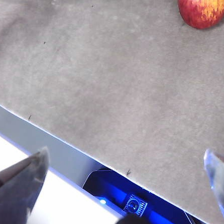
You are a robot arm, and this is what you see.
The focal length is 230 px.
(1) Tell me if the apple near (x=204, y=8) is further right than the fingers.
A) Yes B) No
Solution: A)
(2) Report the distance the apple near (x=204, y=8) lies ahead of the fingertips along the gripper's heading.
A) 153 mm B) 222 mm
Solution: B)
